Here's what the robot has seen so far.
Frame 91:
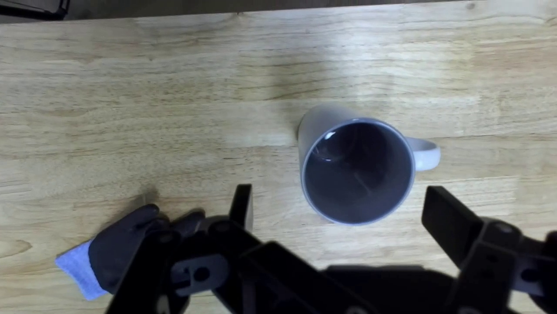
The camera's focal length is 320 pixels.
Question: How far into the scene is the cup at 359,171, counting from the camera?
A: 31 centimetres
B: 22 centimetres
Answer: A

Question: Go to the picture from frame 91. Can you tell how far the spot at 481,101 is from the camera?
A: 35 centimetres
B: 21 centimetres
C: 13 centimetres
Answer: A

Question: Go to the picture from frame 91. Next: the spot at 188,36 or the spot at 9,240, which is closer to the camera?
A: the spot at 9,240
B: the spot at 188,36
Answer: B

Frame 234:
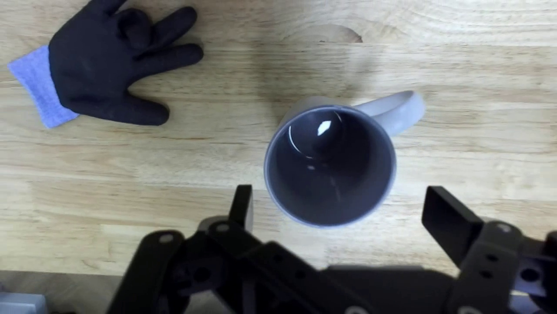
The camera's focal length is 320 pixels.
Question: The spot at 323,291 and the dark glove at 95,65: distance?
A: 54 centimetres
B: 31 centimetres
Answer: B

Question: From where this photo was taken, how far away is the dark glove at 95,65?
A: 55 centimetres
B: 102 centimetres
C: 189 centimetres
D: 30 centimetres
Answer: D

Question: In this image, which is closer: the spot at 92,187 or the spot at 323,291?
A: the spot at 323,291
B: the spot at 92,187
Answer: A

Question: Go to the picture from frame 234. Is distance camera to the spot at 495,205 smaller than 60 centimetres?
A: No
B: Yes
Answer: B

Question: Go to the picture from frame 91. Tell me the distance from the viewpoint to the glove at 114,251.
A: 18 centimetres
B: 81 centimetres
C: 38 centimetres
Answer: C

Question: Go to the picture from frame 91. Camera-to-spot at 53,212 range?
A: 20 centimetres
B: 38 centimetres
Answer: B

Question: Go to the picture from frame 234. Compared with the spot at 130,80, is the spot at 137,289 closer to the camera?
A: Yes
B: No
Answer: A

